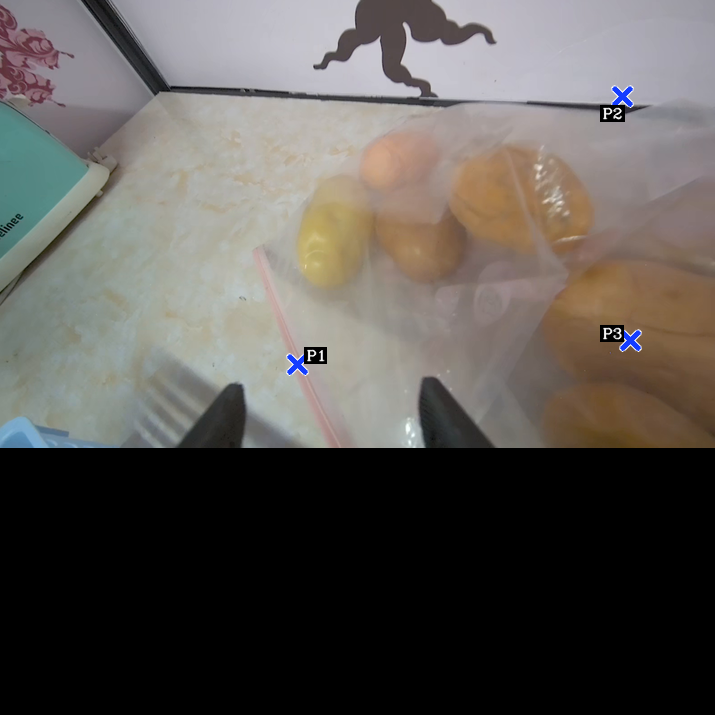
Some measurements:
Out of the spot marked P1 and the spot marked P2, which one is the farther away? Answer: spot marked P2
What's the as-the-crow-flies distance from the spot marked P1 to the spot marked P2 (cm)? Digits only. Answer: 40.9
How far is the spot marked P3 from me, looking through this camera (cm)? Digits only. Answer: 14.1
